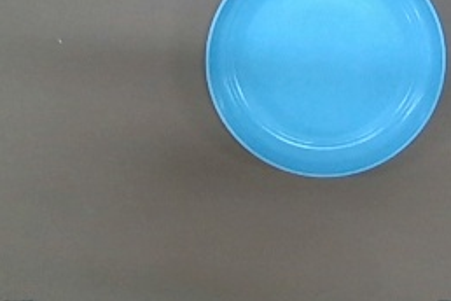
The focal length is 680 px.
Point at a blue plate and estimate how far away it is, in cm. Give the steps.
Pixel: (324, 60)
Endpoints: (205, 60), (446, 60)
Size in the image = 446 - 205 = 241 px
Real size: about 19.8 cm
Distance = focal length * real size / size in the image = 680 * 19.8 / 241 = 55.9 cm
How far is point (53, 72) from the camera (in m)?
0.58
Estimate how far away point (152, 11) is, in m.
0.57
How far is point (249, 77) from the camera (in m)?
0.57
